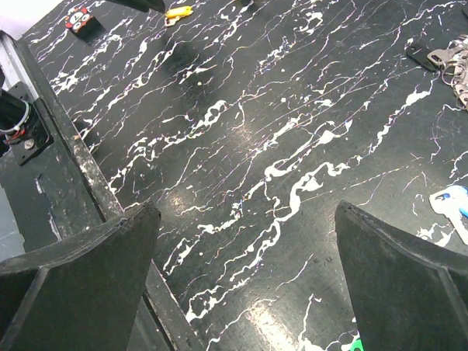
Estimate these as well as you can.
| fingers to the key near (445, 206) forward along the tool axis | 0.08 m. |
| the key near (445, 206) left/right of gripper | Right. |
